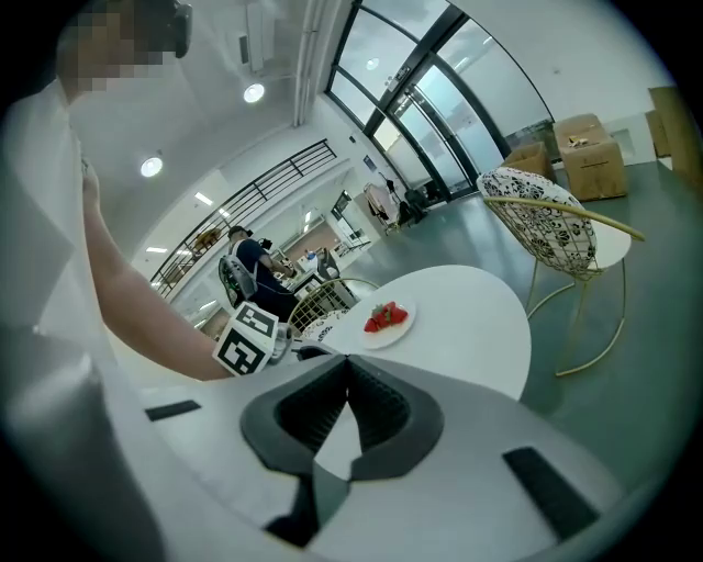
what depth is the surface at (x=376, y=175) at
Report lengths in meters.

About 3.95m.

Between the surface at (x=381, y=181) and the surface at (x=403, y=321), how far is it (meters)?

I'd say 4.54m.

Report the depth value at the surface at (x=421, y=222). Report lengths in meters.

Maybe 3.57m.

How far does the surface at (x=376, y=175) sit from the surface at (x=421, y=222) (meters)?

Straight line: 1.77m.

